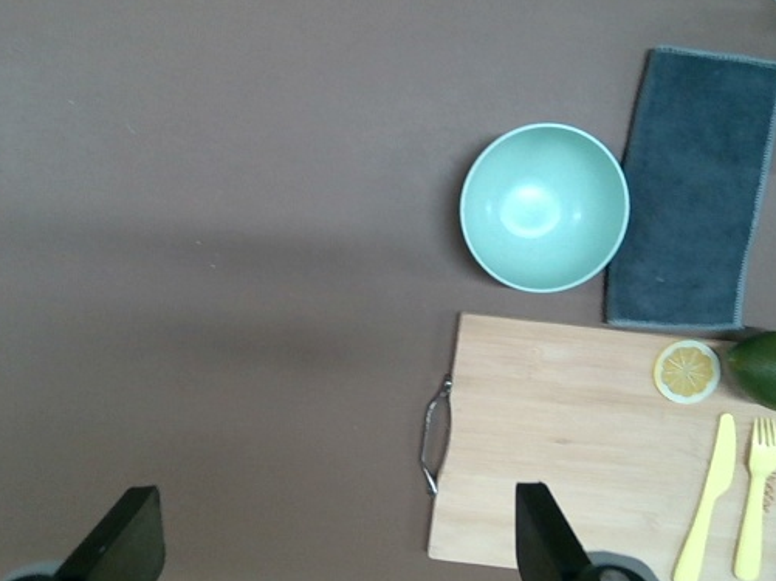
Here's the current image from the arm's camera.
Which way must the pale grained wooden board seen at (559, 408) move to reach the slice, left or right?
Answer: Right.
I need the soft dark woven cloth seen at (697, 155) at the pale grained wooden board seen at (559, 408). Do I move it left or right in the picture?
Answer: Left.
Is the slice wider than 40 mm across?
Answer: Yes.
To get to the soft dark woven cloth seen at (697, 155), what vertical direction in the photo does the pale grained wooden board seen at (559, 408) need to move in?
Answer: Up.
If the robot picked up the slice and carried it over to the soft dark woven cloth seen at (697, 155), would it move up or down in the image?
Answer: Up.
